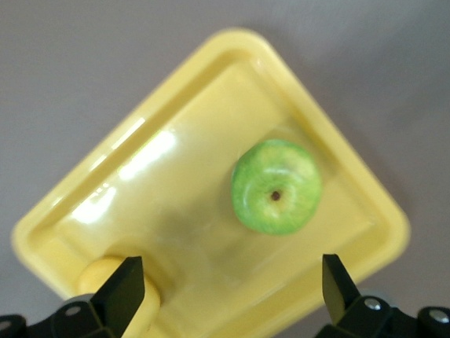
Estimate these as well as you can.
finger-to-apple seen at (276, 184) gap:
9.1 cm
the tray seen at (147, 196) distance from viewpoint:
32.2 cm
the tray seen at (147, 196) left/right of gripper:
Left
